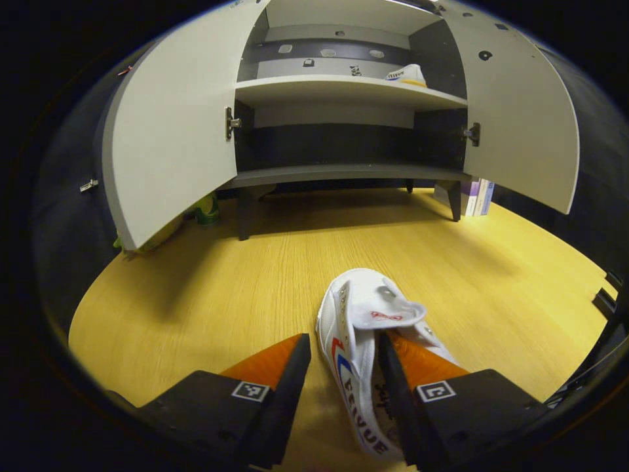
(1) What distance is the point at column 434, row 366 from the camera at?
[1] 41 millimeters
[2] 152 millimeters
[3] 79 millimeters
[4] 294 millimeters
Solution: [3] 79 millimeters
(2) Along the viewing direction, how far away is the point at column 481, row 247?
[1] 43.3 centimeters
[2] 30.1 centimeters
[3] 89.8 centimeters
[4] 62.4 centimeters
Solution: [2] 30.1 centimeters
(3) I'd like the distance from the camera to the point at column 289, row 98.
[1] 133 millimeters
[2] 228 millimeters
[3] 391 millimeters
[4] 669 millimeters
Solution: [3] 391 millimeters
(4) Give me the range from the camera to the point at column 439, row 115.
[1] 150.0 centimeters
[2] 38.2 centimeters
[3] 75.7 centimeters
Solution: [2] 38.2 centimeters
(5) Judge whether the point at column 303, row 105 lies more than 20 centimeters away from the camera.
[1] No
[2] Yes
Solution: [2] Yes
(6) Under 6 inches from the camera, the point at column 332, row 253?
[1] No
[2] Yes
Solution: [1] No
